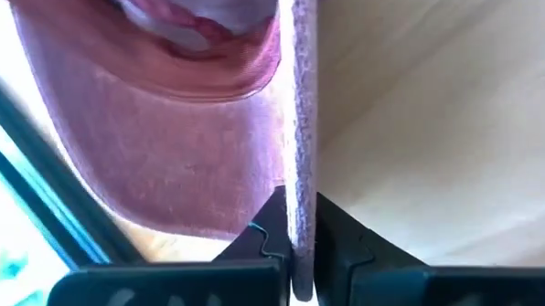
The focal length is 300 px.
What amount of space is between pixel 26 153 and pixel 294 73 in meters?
0.248

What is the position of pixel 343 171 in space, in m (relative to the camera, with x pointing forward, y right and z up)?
(0.123, 0.030, -0.008)

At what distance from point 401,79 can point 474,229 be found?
0.204 ft

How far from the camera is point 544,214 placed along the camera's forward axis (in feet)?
0.311

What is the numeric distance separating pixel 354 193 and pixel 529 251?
6.3 centimetres

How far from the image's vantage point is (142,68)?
0.423 ft

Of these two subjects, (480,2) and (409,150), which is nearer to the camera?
(480,2)

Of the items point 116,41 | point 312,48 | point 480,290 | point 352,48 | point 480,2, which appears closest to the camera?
point 480,290

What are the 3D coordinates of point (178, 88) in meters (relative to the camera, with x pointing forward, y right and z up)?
(0.129, -0.041, 0.028)

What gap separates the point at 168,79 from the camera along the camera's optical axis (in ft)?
0.422

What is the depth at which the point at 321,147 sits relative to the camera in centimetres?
12.3

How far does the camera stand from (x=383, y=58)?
10.1cm

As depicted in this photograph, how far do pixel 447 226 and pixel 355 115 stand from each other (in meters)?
0.055

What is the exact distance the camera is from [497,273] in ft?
0.115

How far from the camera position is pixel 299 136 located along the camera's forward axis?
6.8cm

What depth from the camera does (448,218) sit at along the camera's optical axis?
110 mm

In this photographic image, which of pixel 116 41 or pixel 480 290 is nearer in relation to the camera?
pixel 480 290

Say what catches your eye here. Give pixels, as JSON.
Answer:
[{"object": "crown", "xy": [168, 142]}]
